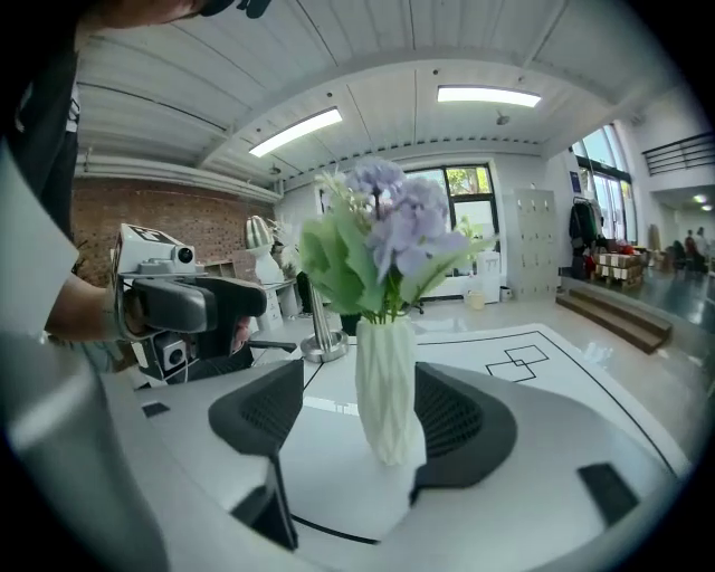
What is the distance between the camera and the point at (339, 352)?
44 centimetres
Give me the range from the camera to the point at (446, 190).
277 centimetres
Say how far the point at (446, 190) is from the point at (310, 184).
275 centimetres
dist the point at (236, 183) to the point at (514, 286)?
496 centimetres
